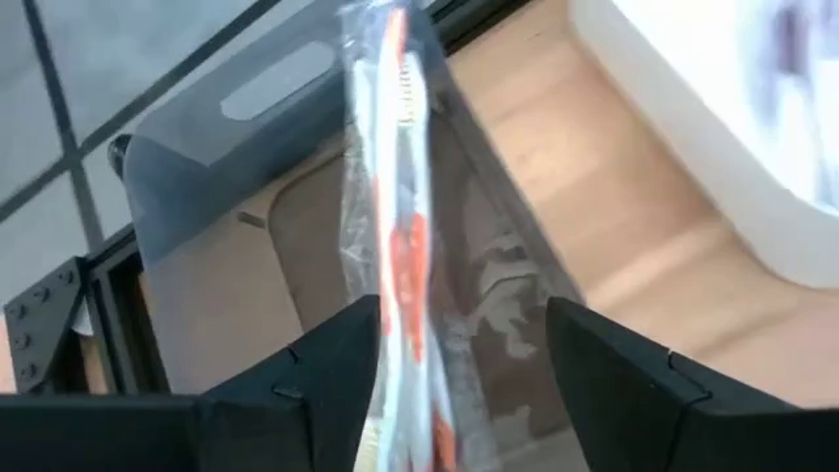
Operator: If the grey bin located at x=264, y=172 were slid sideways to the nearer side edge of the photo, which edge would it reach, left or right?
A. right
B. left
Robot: B
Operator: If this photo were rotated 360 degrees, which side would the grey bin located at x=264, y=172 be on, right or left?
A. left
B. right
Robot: A
